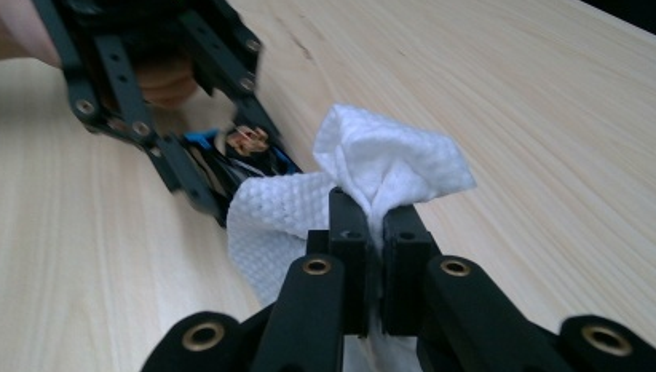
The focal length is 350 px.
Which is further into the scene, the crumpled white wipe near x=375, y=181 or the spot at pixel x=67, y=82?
The spot at pixel x=67, y=82

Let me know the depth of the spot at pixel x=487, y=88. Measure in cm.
Approx. 28.7 cm

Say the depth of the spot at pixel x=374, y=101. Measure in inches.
Approx. 10.9 in

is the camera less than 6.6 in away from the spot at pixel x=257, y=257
Yes

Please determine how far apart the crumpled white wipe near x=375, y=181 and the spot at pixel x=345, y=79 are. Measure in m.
Approx. 0.223 m

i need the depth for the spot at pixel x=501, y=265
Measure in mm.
Approx. 185 mm

